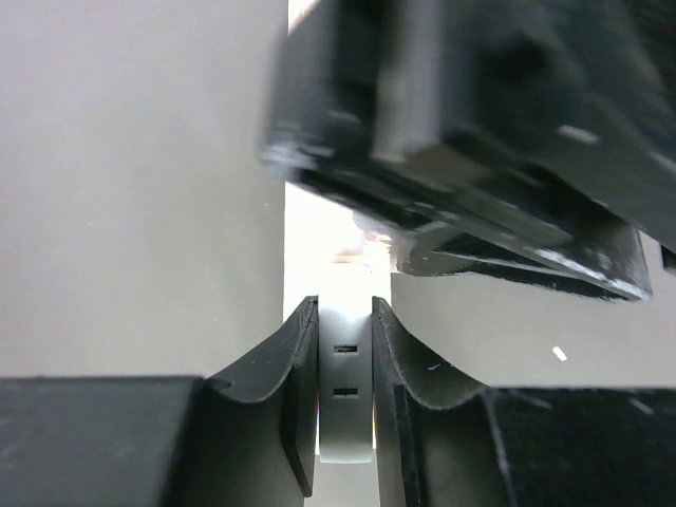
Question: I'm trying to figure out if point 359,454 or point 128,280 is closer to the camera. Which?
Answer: Point 359,454.

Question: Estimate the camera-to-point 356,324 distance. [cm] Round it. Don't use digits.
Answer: Twelve centimetres.

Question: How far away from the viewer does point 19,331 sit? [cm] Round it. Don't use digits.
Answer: Twenty-five centimetres.

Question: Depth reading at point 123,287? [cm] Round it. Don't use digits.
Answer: Twenty-five centimetres.

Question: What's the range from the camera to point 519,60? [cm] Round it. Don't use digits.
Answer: Four centimetres.

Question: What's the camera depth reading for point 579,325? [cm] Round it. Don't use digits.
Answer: Twenty-two centimetres.

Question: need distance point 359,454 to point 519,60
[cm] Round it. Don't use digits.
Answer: Twelve centimetres.

